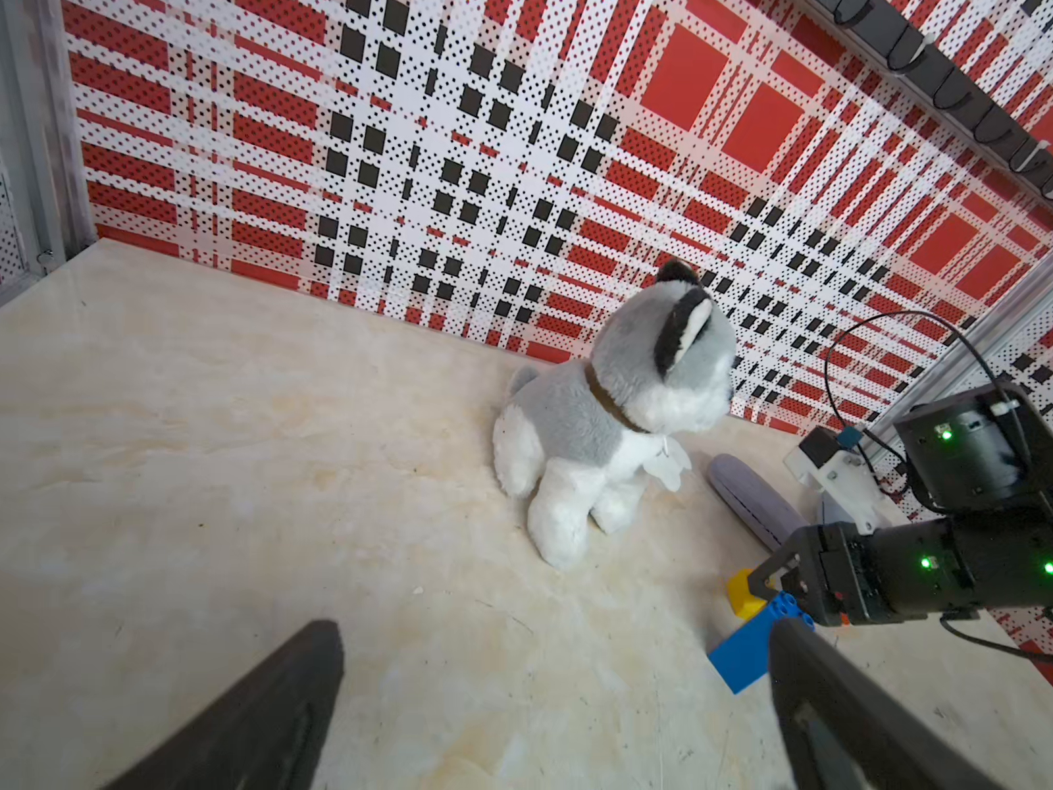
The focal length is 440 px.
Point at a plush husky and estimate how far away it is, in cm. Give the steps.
Pixel: (609, 425)
Edges: (508, 496), (733, 331)
Size in pixels = √((733 − 508)² + (496 − 331)²) = 279 px
Physical size ≈ 22.3 cm
Depth = focal length × physical size / size in pixels = 440 × 22.3 / 279 = 35.2 cm
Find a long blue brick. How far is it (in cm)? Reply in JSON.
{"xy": [742, 653], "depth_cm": 34.7}
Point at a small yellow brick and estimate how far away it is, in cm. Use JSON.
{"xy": [747, 594], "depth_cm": 41.4}
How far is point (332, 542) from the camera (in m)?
0.308
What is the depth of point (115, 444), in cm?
29.4
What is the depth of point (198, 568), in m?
0.264
